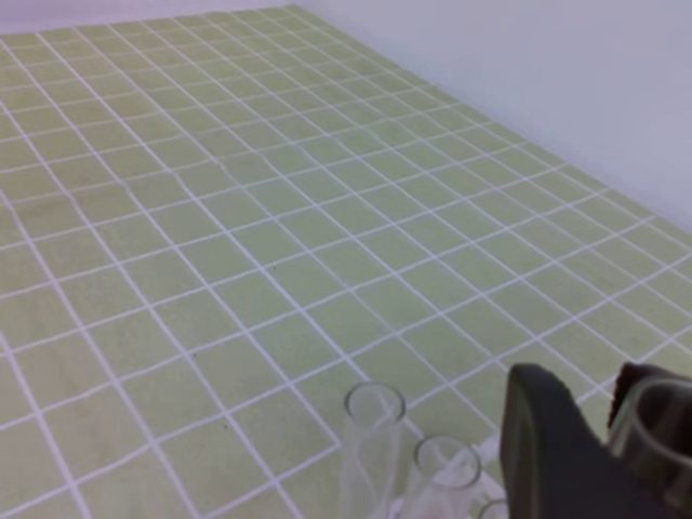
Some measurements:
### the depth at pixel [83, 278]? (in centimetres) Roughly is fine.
41 centimetres

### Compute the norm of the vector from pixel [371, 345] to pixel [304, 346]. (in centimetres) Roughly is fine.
4 centimetres

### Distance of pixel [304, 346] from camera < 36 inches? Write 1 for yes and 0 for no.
1

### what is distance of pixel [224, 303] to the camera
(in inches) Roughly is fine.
16 inches

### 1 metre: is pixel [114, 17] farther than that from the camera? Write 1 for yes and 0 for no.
0

